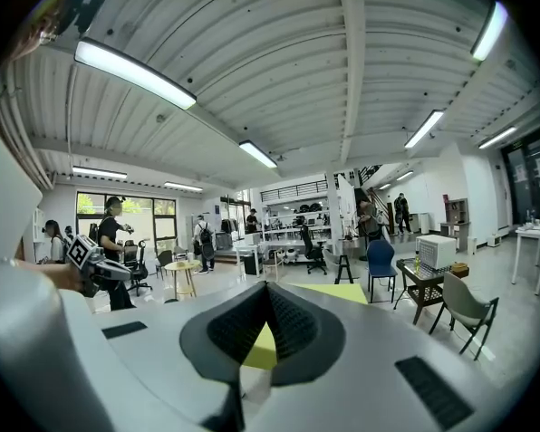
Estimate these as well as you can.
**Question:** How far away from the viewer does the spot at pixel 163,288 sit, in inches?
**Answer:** About 111.9 inches from the camera.

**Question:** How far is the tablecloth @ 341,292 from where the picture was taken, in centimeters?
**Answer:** The tablecloth @ 341,292 sits about 85.7 centimeters away.

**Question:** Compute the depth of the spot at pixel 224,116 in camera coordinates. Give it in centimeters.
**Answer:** 197.4 centimeters, roughly.

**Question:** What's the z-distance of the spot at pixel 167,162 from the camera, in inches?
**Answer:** 119.0 inches, roughly.

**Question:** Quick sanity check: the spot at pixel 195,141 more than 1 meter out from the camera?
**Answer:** Yep

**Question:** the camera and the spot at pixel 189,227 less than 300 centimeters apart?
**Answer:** Nope

